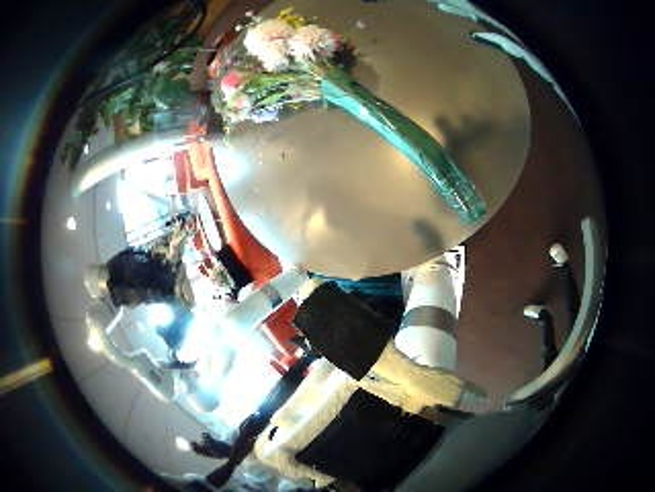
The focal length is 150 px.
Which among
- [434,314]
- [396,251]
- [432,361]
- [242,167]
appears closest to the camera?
[432,361]

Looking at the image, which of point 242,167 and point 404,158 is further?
point 242,167

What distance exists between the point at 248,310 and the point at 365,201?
0.42m

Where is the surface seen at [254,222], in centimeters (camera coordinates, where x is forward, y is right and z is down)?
(49.5, -22.8, -6.7)

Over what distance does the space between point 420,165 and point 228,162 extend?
1.923 ft

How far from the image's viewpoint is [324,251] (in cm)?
34.9

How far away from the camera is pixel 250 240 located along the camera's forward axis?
1.09 meters

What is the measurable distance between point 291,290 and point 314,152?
42.9 centimetres

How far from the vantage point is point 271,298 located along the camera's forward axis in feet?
1.51

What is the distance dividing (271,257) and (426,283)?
48.64 inches

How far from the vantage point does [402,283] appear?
33.4cm

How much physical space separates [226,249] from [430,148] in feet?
4.34

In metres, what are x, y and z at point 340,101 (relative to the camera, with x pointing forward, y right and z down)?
(0.166, 0.025, -0.195)

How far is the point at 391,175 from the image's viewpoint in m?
0.20

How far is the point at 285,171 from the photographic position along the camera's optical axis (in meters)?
0.33

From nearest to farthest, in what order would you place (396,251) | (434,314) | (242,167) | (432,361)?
(432,361) → (434,314) → (396,251) → (242,167)

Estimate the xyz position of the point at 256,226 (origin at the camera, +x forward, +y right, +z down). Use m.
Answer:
(0.497, -0.221, -0.053)

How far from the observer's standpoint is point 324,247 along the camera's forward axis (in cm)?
34.4

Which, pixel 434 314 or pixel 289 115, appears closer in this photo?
pixel 434 314

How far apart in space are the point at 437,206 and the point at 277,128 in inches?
13.62

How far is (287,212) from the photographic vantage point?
0.37 m

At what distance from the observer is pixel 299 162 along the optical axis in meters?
0.29

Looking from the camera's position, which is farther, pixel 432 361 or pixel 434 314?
pixel 434 314
